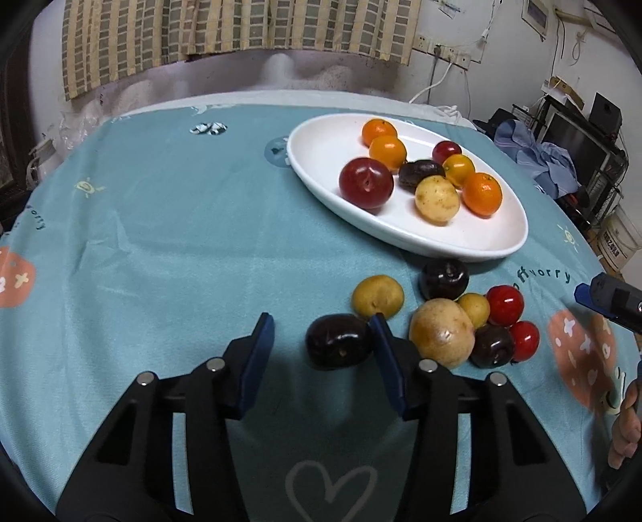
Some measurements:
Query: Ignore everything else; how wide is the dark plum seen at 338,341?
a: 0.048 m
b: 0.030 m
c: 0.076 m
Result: b
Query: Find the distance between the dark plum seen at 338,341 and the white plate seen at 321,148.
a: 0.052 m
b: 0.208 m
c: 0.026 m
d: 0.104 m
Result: b
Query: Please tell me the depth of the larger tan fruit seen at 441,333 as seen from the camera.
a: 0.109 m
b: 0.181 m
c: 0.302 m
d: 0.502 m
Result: a
